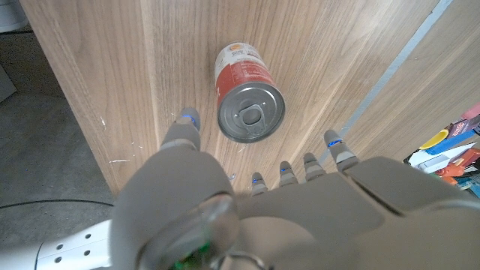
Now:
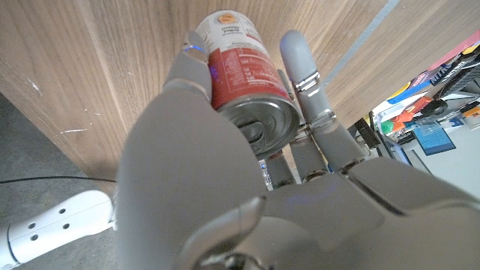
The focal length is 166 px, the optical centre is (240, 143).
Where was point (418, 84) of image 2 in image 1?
[459, 133]
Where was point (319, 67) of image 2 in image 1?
[339, 112]
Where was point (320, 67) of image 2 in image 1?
[340, 111]
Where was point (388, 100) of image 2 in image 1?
[426, 150]
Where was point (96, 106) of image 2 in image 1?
[141, 140]
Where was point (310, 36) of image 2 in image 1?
[327, 84]
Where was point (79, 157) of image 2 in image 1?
[116, 186]
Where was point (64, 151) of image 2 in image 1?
[107, 180]
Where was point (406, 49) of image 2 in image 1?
[429, 96]
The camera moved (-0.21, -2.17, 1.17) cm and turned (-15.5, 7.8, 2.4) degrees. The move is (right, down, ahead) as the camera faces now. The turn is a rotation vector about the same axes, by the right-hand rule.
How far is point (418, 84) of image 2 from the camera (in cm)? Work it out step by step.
In image 1: (459, 133)
Lens distortion: small, but non-square pixels can throw off triangulation
Depth ≈ 62.9 cm
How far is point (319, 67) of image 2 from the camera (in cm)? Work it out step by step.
In image 1: (339, 112)
Lens distortion: small, but non-square pixels can throw off triangulation
Depth ≈ 29.2 cm
